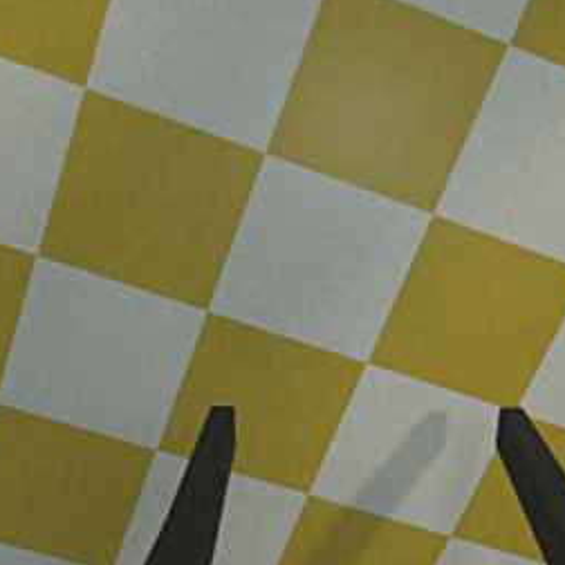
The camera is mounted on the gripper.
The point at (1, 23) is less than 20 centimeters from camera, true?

yes

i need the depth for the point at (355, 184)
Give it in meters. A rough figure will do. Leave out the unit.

0.10

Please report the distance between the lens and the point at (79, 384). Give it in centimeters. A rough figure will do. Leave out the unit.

13

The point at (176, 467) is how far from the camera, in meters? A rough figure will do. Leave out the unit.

0.14

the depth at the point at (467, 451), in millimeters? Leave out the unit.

130

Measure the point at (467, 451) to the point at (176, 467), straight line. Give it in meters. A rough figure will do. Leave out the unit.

0.07

